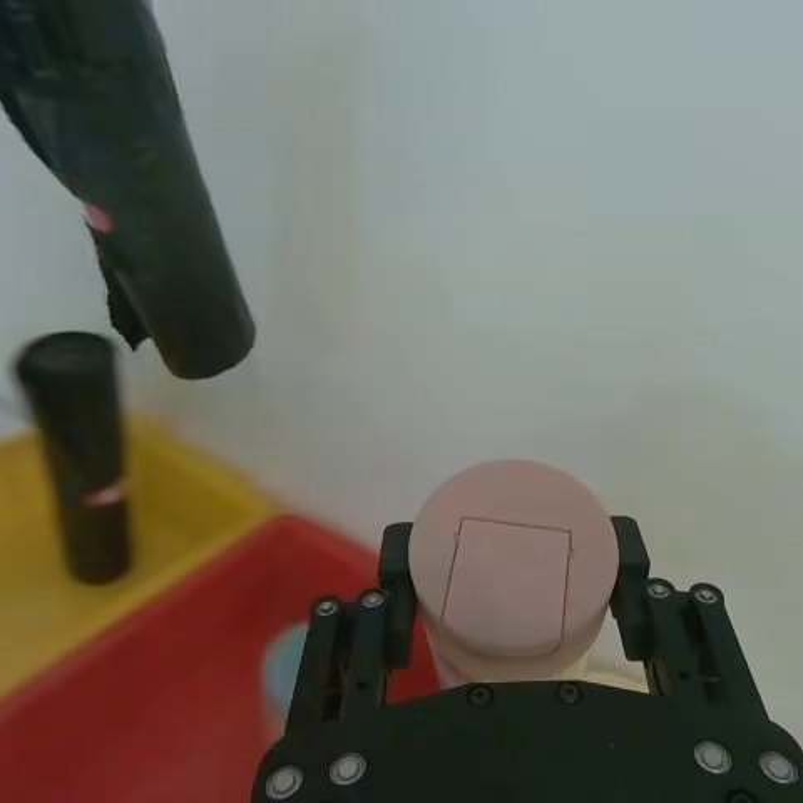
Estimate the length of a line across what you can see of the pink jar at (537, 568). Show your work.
Physical size ≈ 4.8 cm
Opposite edges: (411, 579), (618, 561)
Size in pixels = √((618 - 411)² + (579 - 561)²) = 208 px
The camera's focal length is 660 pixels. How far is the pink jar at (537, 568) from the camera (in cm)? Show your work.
Depth = focal length × physical size / size in pixels = 660 × 4.8 / 208 = 15.2 cm
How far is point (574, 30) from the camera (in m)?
0.264
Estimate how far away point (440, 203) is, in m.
0.321
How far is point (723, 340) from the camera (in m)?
0.278
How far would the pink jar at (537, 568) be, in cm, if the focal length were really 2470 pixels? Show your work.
Depth = focal length × physical size / size in pixels = 2470 × 4.8 / 208 = 57.0 cm
